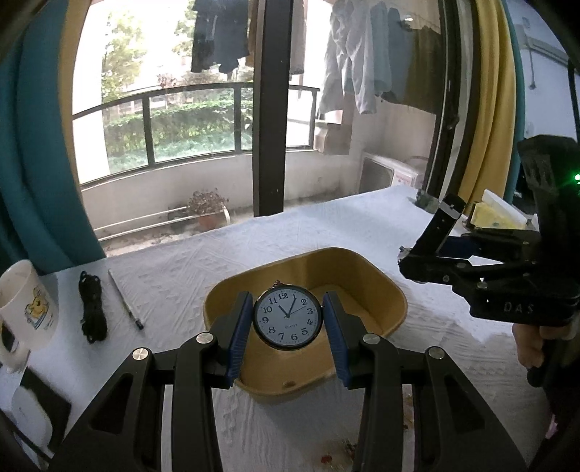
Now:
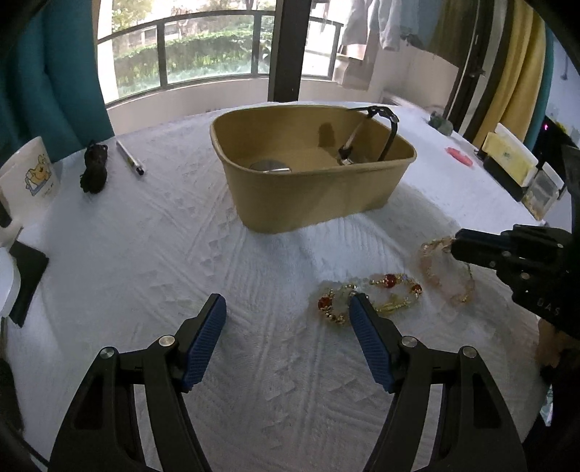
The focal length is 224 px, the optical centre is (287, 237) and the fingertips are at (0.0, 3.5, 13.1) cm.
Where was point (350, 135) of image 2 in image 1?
[340, 281]
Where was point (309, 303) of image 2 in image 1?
[314, 460]
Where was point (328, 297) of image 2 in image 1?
[328, 455]
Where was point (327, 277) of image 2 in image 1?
[327, 436]
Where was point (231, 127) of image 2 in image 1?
[220, 297]
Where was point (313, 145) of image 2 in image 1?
[303, 290]
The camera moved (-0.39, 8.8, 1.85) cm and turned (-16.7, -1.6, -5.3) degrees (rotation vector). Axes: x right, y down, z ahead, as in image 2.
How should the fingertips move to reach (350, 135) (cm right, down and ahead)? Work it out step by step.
In image 1: (340, 281)
Lens distortion: too large to triangulate
Depth by eye ≈ 22.6 cm
Right of the camera ≈ 7.1 cm
Down from the camera ≈ -11.4 cm
Offset = (right, down, depth) − fingertips = (7.1, -11.4, 22.6) − (0.0, 3.5, 13.1) = (7.1, -14.9, 9.5) cm
Is that point where the fingertips would close? no
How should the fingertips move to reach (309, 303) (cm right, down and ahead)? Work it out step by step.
In image 1: (314, 460)
Lens distortion: too large to triangulate
Depth by eye ≈ 12.7 cm
Right of the camera ≈ 1.3 cm
Down from the camera ≈ 3.9 cm
Offset = (right, down, depth) − fingertips = (1.3, 3.9, 12.7) − (0.0, 3.5, 13.1) = (1.3, 0.4, -0.4) cm
Is that point where the fingertips would close? yes
